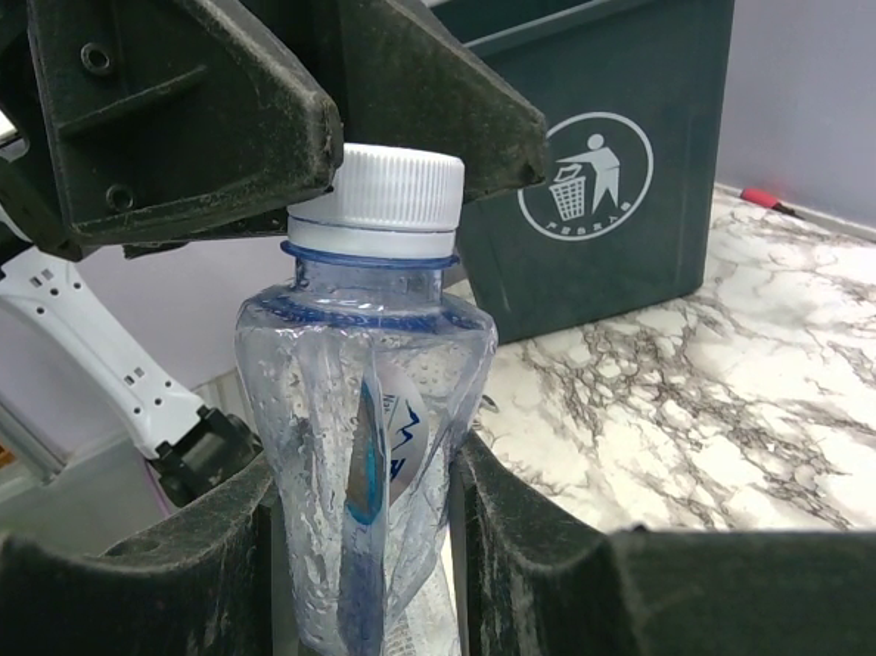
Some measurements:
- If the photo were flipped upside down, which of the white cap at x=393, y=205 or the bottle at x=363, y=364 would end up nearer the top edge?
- The bottle
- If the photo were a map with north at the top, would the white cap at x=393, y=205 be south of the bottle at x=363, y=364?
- No
